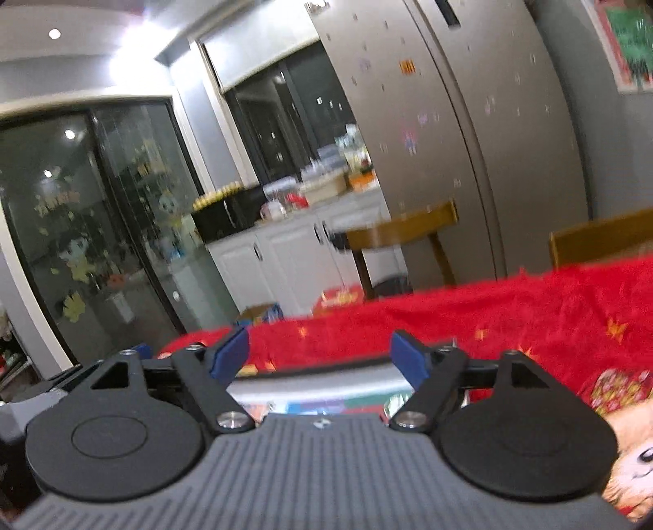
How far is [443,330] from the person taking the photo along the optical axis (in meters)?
0.37

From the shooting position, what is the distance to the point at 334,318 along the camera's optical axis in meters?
0.51

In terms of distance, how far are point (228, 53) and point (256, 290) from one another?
1.89m

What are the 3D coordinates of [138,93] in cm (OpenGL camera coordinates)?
(-139.8, 125.4, -174.3)

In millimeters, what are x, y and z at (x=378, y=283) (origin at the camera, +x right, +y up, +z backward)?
(338, -145, -1835)

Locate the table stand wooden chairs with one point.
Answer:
(600,241)

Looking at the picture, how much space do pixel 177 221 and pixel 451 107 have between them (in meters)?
1.97

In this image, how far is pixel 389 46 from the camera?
989 mm

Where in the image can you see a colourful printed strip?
(318, 408)

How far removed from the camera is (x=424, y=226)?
928mm

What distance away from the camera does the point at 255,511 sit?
0.108 ft

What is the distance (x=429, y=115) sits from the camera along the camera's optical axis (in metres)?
1.06

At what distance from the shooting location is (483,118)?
0.99m

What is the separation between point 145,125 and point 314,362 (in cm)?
233.4

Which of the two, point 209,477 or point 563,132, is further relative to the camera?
point 563,132

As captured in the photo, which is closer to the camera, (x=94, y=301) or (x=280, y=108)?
(x=94, y=301)

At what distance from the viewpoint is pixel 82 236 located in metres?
1.37

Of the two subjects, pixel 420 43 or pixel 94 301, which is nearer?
pixel 420 43

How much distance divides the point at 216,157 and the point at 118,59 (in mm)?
1242
